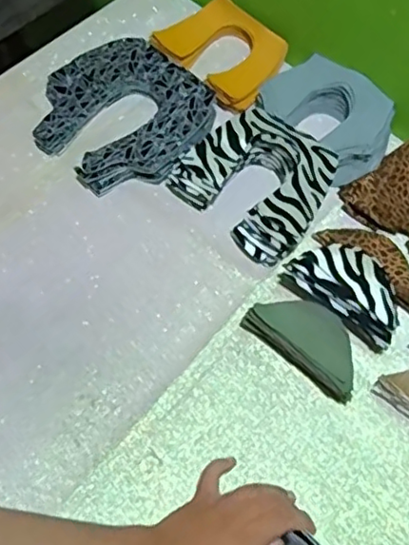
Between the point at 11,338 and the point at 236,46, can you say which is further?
the point at 236,46

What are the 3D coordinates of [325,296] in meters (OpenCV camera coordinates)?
(0.119, 0.022, 0.603)

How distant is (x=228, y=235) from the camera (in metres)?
0.67

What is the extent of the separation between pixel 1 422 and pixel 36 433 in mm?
34

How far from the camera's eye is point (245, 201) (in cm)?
69.1

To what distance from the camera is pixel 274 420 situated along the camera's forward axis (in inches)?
23.30

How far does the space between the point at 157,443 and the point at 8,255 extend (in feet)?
0.86

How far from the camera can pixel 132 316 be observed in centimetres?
63.2

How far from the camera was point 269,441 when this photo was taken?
0.58 metres

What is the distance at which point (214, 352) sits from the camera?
2.018 feet

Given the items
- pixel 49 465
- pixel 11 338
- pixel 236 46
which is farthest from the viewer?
pixel 236 46

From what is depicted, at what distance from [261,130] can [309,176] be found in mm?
80

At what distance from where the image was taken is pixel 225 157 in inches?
26.28

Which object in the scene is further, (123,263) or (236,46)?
(236,46)

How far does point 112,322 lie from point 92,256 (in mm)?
83

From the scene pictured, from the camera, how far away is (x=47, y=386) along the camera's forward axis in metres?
0.59

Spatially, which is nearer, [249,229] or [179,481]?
[179,481]

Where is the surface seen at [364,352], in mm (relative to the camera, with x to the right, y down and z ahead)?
(161, 79, 618)

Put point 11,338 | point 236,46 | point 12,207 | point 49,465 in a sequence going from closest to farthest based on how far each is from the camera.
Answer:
1. point 49,465
2. point 11,338
3. point 12,207
4. point 236,46

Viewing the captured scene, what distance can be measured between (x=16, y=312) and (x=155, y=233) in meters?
0.17

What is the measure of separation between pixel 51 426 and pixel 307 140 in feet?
1.32

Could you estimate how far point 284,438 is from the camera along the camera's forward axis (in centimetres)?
58.5

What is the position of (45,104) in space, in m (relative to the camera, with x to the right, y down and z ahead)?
(-0.193, -0.204, 0.720)
